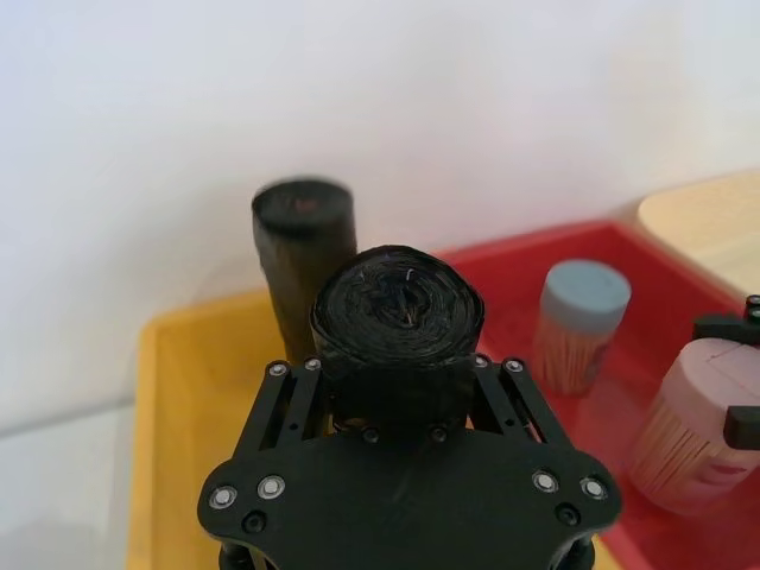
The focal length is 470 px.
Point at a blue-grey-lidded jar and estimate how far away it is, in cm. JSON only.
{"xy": [587, 293], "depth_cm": 29.5}
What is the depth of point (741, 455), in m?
0.213
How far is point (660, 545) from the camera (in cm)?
25.2
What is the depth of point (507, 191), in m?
0.346
